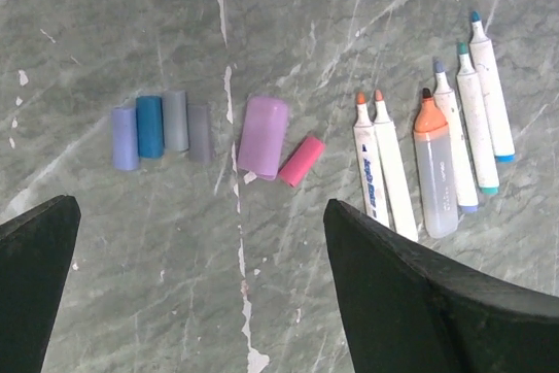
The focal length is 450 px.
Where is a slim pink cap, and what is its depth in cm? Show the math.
Pixel: (309, 150)
Opposite edges: (286, 181), (318, 140)
Span in pixels = sqrt((318 - 286)^2 + (181 - 140)^2) = 52 px
Real span: about 3.0 cm
Distance = focal length * real span / span in pixels = 450 * 3.0 / 52 = 26.0 cm
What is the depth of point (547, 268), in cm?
37.3
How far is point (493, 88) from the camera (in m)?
0.295
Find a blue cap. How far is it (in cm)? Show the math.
Pixel: (148, 104)
Opposite edges: (148, 96), (151, 157)
Span in pixels = sqrt((151 - 148)^2 + (157 - 96)^2) = 61 px
Real span: about 3.0 cm
Distance = focal length * real span / span in pixels = 450 * 3.0 / 61 = 22.1 cm
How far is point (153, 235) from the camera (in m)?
0.241
